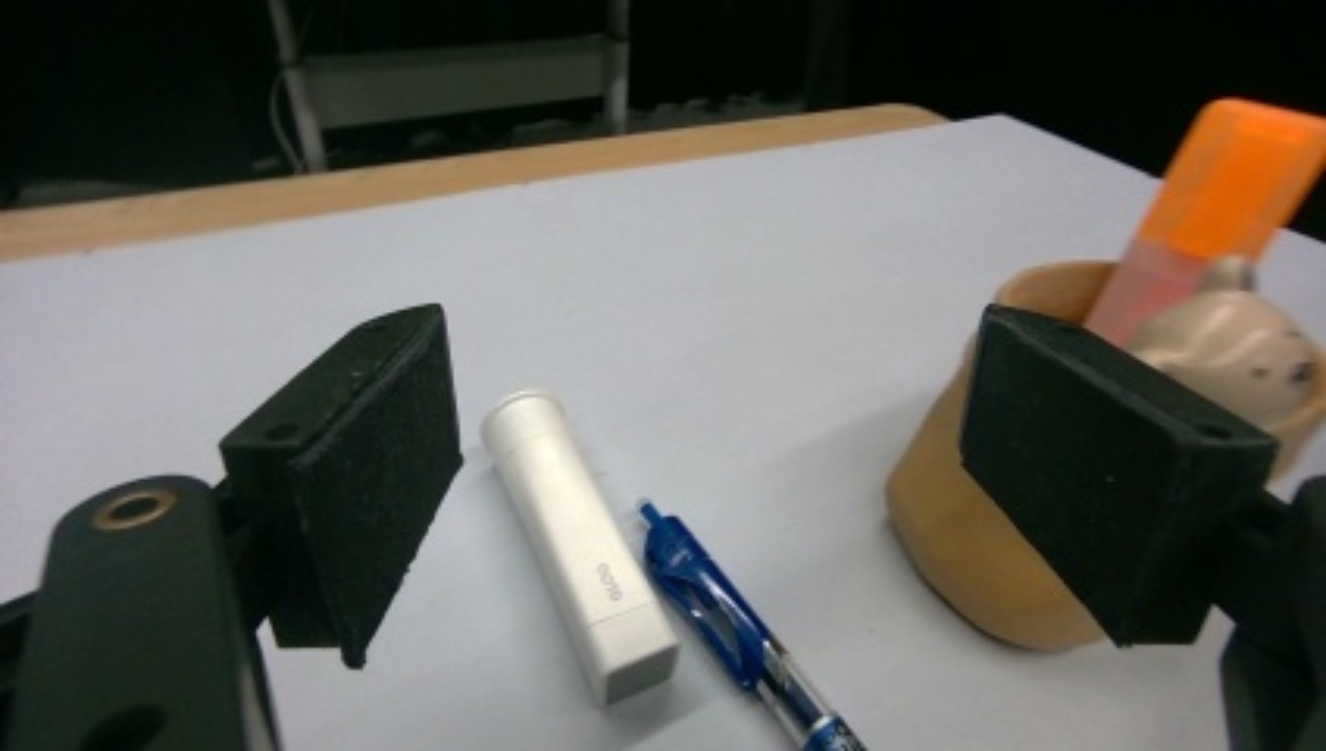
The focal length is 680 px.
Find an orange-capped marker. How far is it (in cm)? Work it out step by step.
Pixel: (1246, 167)
Edges: (1158, 198), (1260, 254)
Span in the image = √((1260 − 1158)² + (254 − 198)²) = 116 px
Physical span ≈ 2.6 cm
Depth = focal length × physical span ÷ span in the image = 680 × 2.6 ÷ 116 = 15.2 cm
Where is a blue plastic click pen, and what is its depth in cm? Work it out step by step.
Pixel: (692, 583)
Edges: (717, 655), (759, 621)
Span in the image = √((759 − 717)² + (655 − 621)²) = 54 px
Physical span ≈ 1.3 cm
Depth = focal length × physical span ÷ span in the image = 680 × 1.3 ÷ 54 = 16.4 cm
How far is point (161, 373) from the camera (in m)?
0.236
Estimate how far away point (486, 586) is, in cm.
18.2
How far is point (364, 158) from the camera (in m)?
1.858
